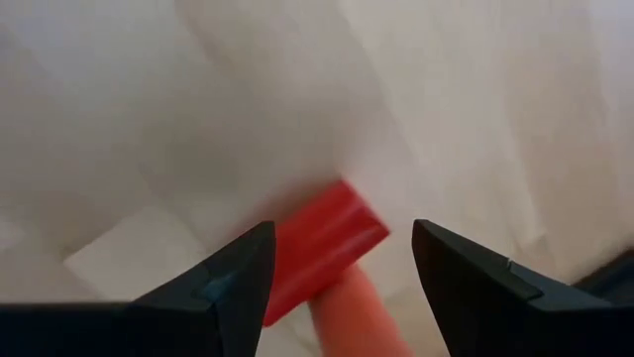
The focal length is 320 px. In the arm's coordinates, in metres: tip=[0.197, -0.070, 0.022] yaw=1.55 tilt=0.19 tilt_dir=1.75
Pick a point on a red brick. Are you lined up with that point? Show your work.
Red brick: at (319, 246)
Where the gripper would land: (330, 214)
Gap right in the picture ≈ -0.005 m
Gap up in the picture ≈ -0.011 m
Picture right, in the arm's axes = (cos(yaw), sin(yaw)) = (cos(1.55), sin(1.55)) = (0.021, 1.000)
Picture up, in the arm's axes = (-sin(yaw), cos(yaw)) = (-1.000, 0.021)
Move = gap right · picture right + gap up · picture up = -0.005 · (0.021, 1.000) + (-0.011) · (-1.000, 0.021) = (0.011, -0.005) m
New position = tip + move = (0.197, -0.070) + (0.011, -0.005) = (0.208, -0.075) m
Length of the move = √(0.011² + (-0.005)²) = 0.012 m
Lined up (within 0.02 m)? 0.012 < 0.02, so yes
